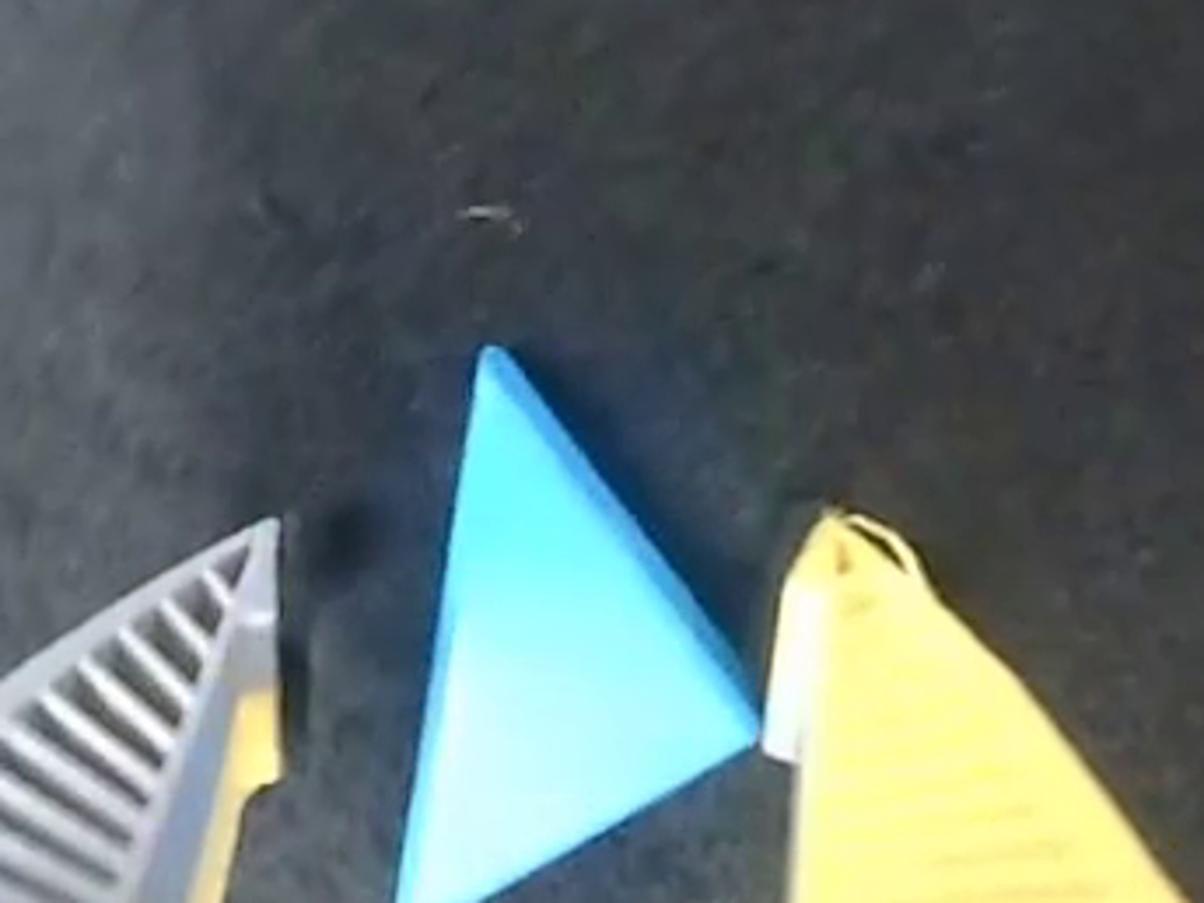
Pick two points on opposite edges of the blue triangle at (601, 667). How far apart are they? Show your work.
True span ≈ 2.1 cm
Edge pixels: (437, 643), (742, 689)
Span in the image = √((742 - 437)² + (689 - 643)²) = 308 px
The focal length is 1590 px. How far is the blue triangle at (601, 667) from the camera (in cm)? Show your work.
Distance from the camera = focal length · true span / span in the image = 1590 · 2.1 / 308 = 10.8 cm
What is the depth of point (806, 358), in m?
0.10
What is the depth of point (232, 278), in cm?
10.4
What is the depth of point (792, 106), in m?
0.10
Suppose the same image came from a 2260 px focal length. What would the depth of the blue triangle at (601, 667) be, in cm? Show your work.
Distance from the camera = focal length · true span / span in the image = 2260 · 2.1 / 308 = 15.4 cm
